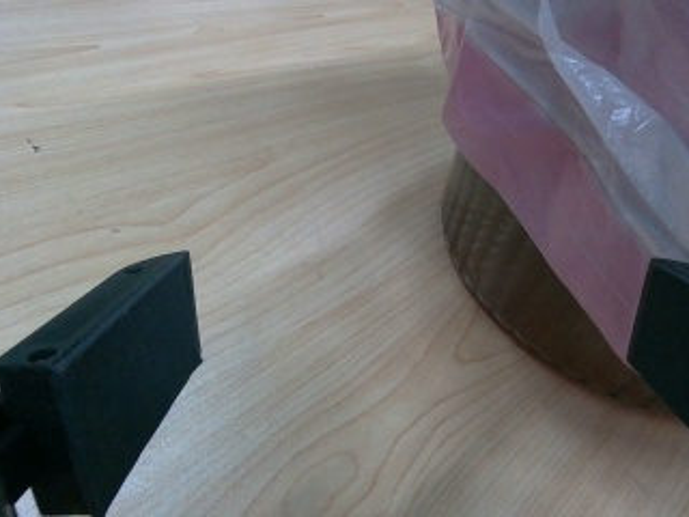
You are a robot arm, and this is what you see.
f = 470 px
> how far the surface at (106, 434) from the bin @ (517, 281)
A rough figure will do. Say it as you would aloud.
one hundred forty-one millimetres
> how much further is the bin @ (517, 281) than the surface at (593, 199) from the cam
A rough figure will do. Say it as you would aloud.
sixty-four millimetres
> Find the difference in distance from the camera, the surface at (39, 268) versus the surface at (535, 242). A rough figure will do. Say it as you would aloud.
thirty millimetres
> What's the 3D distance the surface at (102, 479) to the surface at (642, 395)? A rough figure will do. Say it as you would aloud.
one hundred seventy-one millimetres
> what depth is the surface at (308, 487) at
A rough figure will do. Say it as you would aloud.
one hundred thirty-four millimetres
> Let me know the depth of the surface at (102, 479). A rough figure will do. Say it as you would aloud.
sixty-seven millimetres
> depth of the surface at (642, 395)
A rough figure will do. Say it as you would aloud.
one hundred sixty-one millimetres
